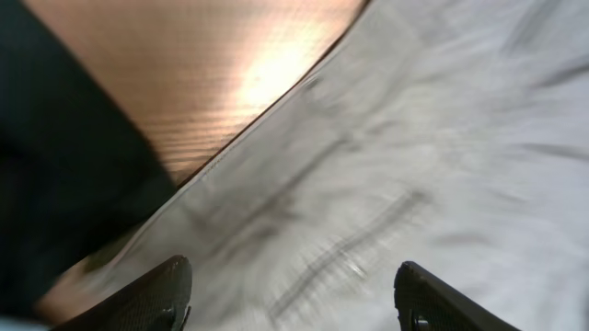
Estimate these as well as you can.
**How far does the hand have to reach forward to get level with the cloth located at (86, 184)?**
7.4 centimetres

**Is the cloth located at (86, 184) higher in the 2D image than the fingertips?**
yes

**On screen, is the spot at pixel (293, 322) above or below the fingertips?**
below

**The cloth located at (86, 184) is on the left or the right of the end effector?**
left

